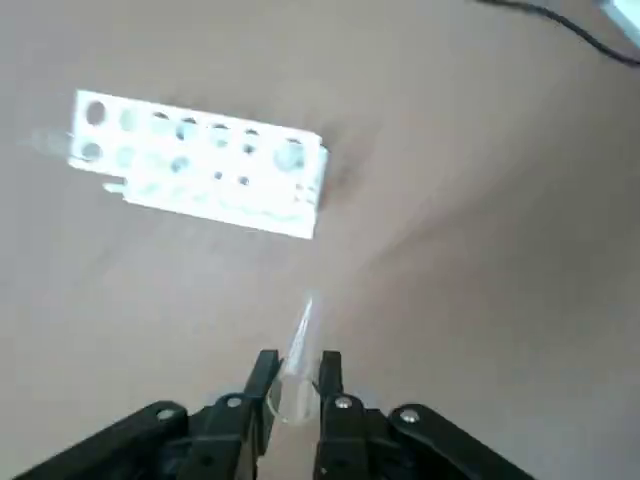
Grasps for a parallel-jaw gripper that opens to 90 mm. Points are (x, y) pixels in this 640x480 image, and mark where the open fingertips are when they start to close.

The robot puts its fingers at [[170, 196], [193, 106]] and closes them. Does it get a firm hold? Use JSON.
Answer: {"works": true}

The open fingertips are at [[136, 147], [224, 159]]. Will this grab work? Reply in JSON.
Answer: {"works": false, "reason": "too_narrow"}

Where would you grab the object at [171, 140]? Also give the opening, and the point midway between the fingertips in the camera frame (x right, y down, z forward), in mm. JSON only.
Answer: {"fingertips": [[185, 201], [196, 109]], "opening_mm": 88, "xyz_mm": [-125, -86, 371]}

